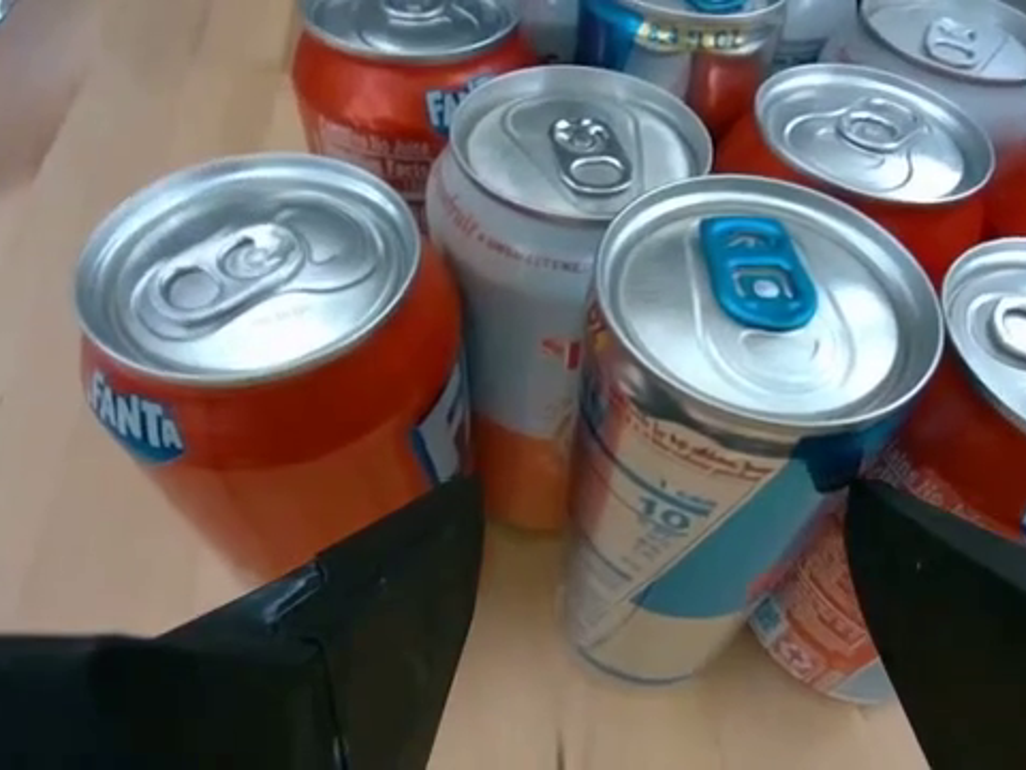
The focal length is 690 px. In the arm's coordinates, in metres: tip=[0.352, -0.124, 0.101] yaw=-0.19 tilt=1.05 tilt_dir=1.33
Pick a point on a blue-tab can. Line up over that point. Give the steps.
Blue-tab can: at (768, 311)
Going straight down, the gripper lands at: (645, 512)
Offset right in the image: about 0.015 m
Offset up in the image: about 0.018 m
Image right, in the arm's axes = (cos(yaw), sin(yaw)) = (cos(-0.19), sin(-0.19)) = (0.982, -0.189)
Image up, in the arm's axes = (-sin(yaw), cos(yaw)) = (0.189, 0.982)
Move = offset right * image right + offset up * image up = 0.015 * (0.982, -0.189) + 0.018 * (0.189, 0.982) = (0.018, 0.015) m
New position = tip + move = (0.352, -0.124) + (0.018, 0.015) = (0.370, -0.109) m
Length of the move = sqrt(0.018^2 + 0.015^2) = 0.023 m
Lined up already (within 0.02 m)? 0.023 >= 0.02, so no
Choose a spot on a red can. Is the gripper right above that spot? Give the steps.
Red can: at (853, 131)
Going straight down, the gripper lands at: (645, 512)
Offset right in the image: about 0.052 m
Offset up in the image: about 0.091 m
Image right, in the arm's axes = (cos(yaw), sin(yaw)) = (cos(-0.19), sin(-0.19)) = (0.982, -0.189)
Image up, in the arm's axes = (-sin(yaw), cos(yaw)) = (0.189, 0.982)
Move = offset right * image right + offset up * image up = 0.052 * (0.982, -0.189) + 0.091 * (0.189, 0.982) = (0.068, 0.080) m
New position = tip + move = (0.352, -0.124) + (0.068, 0.080) = (0.420, -0.044) m
Length of the move = sqrt(0.068^2 + 0.080^2) = 0.105 m
Lined up (within 0.02 m)? 0.105 >= 0.02, so no
